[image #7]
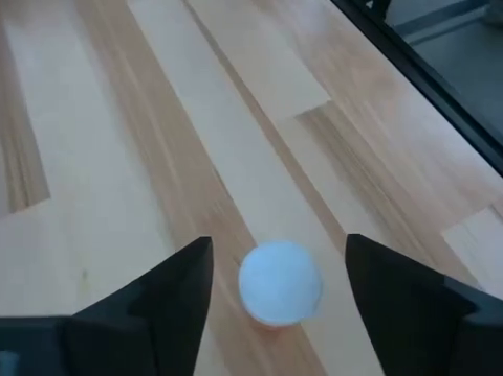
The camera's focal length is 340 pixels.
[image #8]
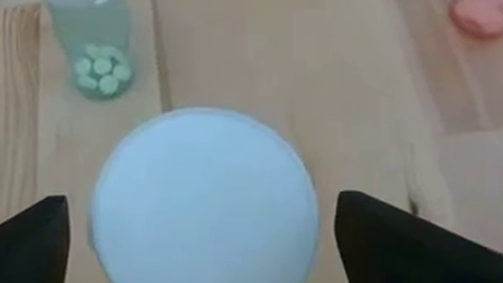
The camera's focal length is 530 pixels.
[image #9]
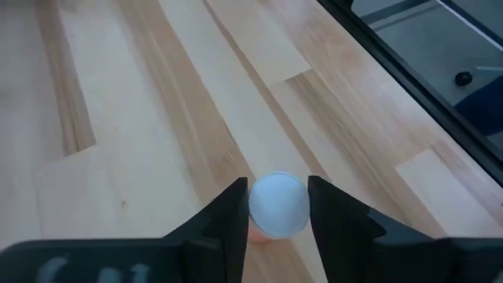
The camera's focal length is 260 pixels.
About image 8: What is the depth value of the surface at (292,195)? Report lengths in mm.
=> Roughly 108 mm.
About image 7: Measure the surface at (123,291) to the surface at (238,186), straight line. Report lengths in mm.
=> Roughly 126 mm.
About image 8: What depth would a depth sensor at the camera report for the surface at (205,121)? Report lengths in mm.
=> Roughly 114 mm.
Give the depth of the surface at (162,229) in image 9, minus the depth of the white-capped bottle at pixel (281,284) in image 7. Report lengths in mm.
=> 52 mm.
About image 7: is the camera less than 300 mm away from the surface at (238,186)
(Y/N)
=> Y.
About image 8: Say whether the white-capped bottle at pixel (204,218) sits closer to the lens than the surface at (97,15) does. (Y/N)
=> Y.
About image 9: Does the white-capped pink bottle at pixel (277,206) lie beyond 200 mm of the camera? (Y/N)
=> N.
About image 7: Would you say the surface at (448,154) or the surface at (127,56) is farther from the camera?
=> The surface at (127,56).
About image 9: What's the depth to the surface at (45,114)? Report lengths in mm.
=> Roughly 196 mm.
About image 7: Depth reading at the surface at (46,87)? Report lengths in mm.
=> Roughly 226 mm.
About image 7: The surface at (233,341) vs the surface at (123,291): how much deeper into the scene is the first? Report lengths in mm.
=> Roughly 86 mm.
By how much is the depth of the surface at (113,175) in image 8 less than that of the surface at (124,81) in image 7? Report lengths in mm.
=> 121 mm.
